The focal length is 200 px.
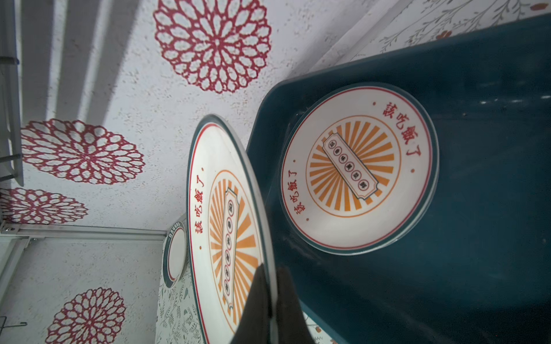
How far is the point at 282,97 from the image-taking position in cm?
31.8

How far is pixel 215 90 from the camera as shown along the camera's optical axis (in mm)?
360

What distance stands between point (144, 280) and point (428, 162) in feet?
2.947

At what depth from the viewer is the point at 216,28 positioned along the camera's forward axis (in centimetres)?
28.2

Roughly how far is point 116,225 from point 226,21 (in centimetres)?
73.9

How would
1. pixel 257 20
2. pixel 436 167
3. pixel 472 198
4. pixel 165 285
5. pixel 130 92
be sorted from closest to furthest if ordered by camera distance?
pixel 436 167
pixel 472 198
pixel 257 20
pixel 130 92
pixel 165 285

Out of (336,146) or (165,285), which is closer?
(336,146)

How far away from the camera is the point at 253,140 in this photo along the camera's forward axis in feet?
1.085

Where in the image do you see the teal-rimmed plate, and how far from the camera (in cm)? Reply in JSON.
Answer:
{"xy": [174, 253], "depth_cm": 62.8}

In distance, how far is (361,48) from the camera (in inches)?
12.13

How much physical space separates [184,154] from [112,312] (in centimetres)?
56.1

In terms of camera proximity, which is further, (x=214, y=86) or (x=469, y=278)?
(x=214, y=86)

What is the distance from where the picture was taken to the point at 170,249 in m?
0.656

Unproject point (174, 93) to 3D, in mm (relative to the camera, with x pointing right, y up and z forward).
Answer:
(-184, 134, 347)

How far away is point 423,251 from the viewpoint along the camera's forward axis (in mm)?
192

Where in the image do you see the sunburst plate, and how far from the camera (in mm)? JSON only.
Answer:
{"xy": [226, 208], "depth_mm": 155}

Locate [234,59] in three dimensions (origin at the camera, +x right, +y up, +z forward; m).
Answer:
(-0.070, 0.178, 0.323)

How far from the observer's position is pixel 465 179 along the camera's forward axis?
18.2 centimetres

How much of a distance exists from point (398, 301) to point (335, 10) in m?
0.369

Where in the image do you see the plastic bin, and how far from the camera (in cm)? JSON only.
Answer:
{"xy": [493, 238], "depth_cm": 16.3}
